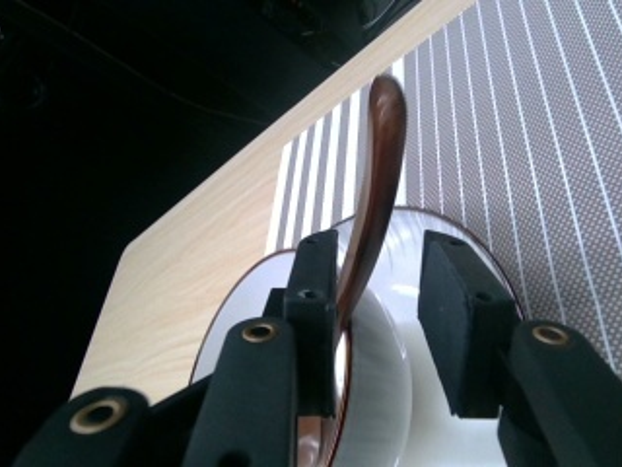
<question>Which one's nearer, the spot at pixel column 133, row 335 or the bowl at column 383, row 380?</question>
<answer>the bowl at column 383, row 380</answer>
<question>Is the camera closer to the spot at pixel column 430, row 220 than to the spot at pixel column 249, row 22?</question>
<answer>yes</answer>
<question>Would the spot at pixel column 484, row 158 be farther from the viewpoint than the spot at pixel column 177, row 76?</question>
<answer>no</answer>
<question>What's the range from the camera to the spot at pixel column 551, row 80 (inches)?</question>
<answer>8.0in</answer>
